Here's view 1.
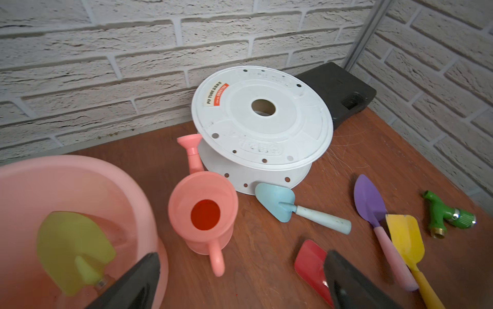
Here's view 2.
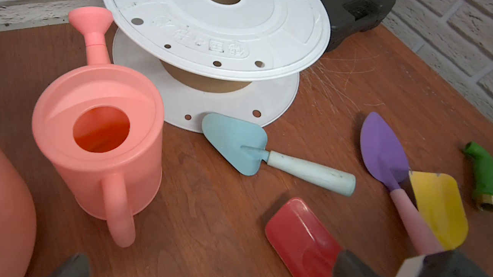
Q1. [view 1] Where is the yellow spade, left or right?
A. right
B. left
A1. B

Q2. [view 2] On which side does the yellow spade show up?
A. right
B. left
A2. A

